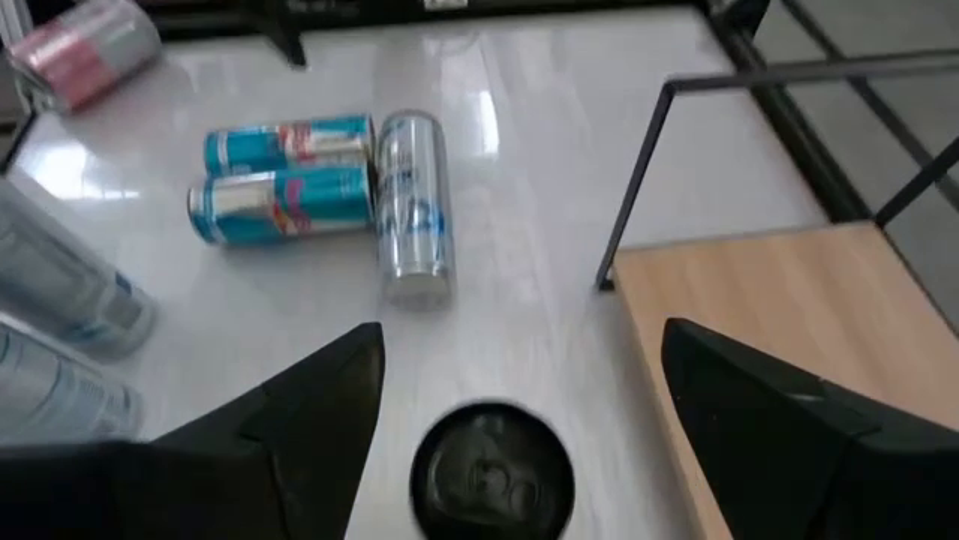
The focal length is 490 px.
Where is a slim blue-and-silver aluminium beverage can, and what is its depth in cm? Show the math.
Location: (324, 141)
Opposite edges: (204, 152), (372, 137)
Apparent span = √((372 − 204)² + (152 − 137)²) = 169 px
Actual span ≈ 13.7 cm
Distance from the camera = focal length × actual span / apparent span = 490 × 13.7 / 169 = 39.7 cm
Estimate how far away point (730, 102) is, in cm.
49.5
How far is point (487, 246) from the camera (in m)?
0.40
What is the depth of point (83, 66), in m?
0.47
